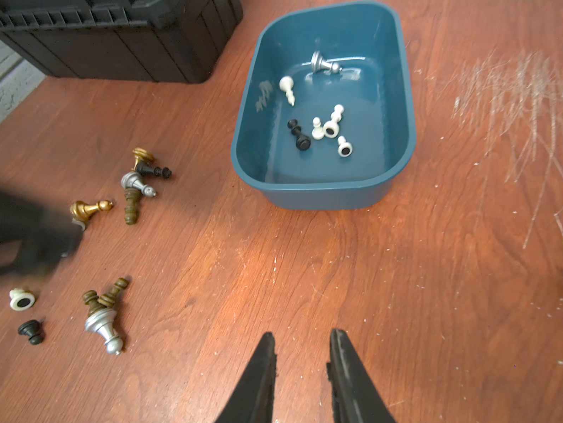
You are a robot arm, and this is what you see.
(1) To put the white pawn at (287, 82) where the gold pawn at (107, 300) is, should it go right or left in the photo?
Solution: left
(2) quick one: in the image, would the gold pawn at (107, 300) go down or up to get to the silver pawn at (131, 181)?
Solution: up
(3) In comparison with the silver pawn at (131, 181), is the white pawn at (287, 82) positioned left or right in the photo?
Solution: right
